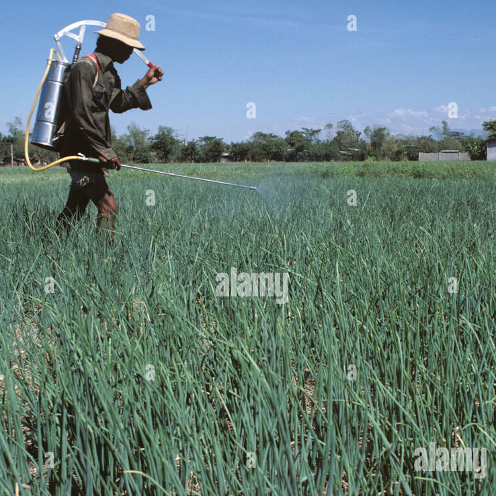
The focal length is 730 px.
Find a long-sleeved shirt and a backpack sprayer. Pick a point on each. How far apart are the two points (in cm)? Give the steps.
Long-sleeved shirt: at (95, 109), depth ≈ 464.3 cm
Backpack sprayer: at (53, 104), depth ≈ 459.9 cm
Difference in the image plane ≈ 25.5 cm
Depth difference = 464.3 − 459.9 = 4.4 cm
Distance = √(difference in the image plane² + depth difference²) = √(25.5² + 4.4²) = 25.9 cm
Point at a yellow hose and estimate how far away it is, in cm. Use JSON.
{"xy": [32, 114], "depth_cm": 459.0}
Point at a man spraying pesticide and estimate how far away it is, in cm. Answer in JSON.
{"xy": [88, 113], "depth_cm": 453.1}
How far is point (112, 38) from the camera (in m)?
4.581
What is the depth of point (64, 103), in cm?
468.9
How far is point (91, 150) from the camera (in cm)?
470.2
